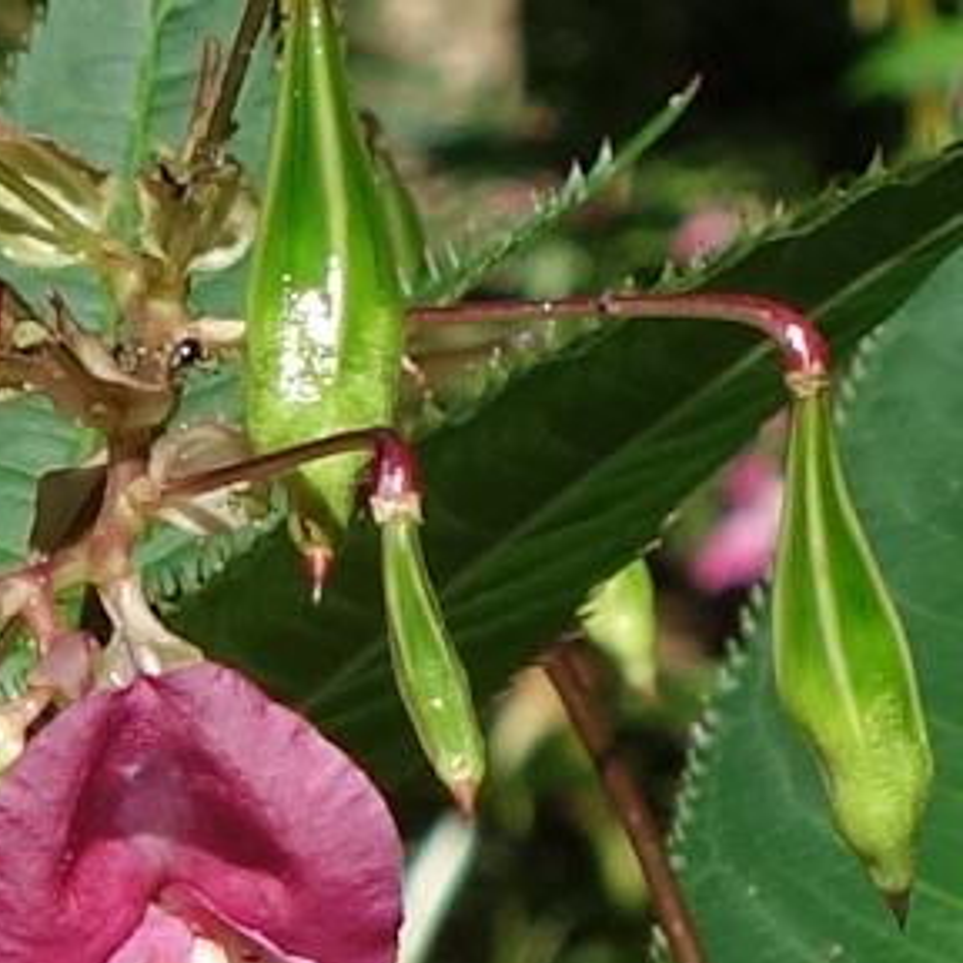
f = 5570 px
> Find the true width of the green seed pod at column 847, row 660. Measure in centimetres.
Around 0.6 cm
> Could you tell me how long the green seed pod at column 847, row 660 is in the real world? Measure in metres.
Around 0.023 m
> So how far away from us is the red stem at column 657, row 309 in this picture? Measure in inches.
Around 10.0 in
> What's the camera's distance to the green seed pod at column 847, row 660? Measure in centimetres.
Around 24.7 cm
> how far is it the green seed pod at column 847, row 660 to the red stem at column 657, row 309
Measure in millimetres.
Around 19 mm
